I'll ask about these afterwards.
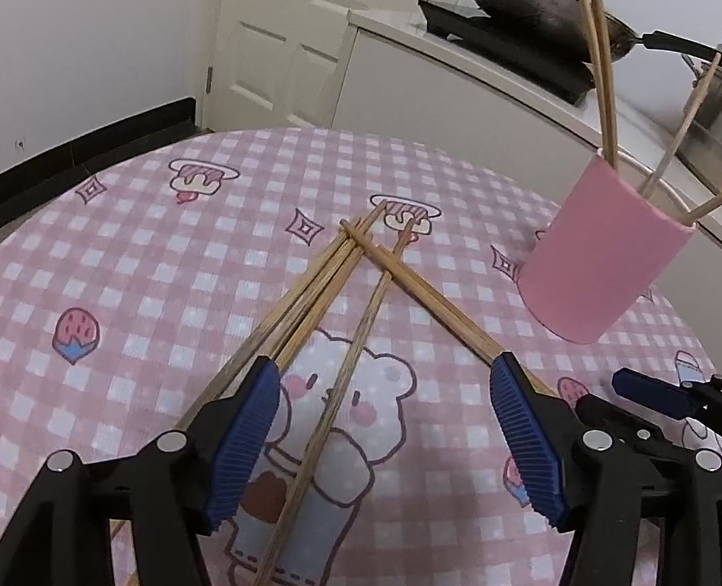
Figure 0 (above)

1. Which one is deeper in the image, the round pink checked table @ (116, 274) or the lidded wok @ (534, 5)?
The lidded wok.
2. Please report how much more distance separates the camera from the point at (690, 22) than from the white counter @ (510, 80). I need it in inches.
2.9 in.
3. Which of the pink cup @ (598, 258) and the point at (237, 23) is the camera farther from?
The point at (237, 23).
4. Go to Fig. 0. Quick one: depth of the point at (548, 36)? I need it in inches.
18.4 in.
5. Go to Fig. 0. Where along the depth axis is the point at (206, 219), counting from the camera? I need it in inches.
9.4 in.
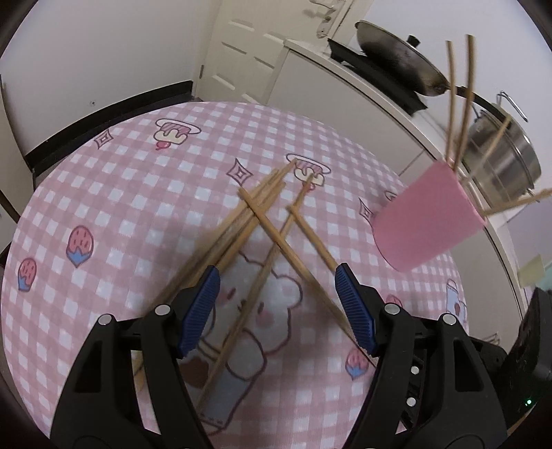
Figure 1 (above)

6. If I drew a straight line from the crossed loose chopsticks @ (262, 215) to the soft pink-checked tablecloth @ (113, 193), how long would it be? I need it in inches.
5.0 in.
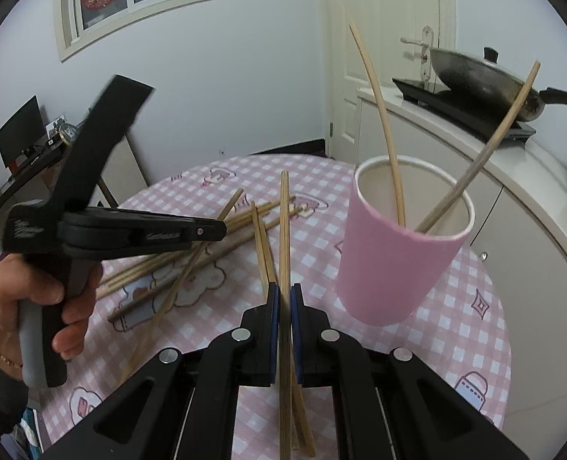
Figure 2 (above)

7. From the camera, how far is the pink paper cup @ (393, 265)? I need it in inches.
4.6 in.
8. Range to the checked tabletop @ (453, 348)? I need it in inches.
5.5 in.
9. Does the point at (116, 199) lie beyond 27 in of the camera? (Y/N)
Y.
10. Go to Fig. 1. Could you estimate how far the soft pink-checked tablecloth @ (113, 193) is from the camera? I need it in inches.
5.3 in.
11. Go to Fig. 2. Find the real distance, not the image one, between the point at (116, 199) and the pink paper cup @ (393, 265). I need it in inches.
47.6 in.
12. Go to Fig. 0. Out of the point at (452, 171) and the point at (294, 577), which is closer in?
The point at (294, 577).
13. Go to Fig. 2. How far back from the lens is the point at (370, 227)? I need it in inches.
4.6 in.
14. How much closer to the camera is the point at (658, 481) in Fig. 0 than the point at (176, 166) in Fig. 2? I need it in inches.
56.3 in.
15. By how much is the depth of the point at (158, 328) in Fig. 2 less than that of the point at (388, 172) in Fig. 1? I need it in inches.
4.8 in.
